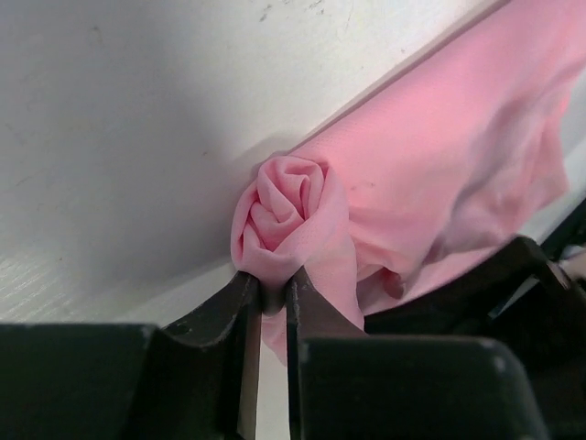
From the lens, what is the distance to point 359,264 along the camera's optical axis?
0.19 m

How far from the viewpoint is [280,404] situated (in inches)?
9.58

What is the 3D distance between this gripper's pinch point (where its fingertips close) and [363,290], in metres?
0.08

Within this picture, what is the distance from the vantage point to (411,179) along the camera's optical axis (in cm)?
18.2

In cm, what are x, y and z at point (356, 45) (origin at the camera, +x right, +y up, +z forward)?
(2.5, 6.9, 13.8)

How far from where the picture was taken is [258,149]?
0.13 meters

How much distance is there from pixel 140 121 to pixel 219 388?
81 millimetres

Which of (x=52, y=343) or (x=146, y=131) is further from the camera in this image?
(x=146, y=131)

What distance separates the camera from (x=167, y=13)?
9.5 centimetres

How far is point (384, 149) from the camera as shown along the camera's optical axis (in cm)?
16.6

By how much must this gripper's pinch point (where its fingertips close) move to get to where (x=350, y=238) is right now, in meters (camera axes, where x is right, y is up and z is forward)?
(0.033, 0.010, 0.014)

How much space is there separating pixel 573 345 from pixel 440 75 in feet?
0.44

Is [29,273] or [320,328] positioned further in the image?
[29,273]

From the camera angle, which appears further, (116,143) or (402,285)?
(402,285)

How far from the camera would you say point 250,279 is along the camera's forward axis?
0.376 feet

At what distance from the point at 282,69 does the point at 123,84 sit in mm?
53

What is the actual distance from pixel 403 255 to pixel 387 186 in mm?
39

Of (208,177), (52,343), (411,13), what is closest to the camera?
(52,343)

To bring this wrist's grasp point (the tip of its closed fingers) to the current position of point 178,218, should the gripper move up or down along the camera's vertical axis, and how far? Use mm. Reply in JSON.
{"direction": "up", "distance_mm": 19}

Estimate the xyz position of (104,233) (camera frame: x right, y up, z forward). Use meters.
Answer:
(-0.059, -0.003, 0.113)

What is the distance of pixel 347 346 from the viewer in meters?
0.03

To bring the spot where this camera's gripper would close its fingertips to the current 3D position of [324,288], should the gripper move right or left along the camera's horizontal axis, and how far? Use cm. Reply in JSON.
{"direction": "right", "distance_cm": 2.1}

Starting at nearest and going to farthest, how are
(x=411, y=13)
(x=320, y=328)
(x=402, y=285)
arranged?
(x=320, y=328)
(x=411, y=13)
(x=402, y=285)

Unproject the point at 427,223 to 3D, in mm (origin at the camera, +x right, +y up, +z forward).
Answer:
(74, 0, 195)

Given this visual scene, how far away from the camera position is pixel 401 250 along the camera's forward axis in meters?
0.19

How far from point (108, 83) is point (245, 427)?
9.4 cm

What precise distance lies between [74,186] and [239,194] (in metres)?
0.06
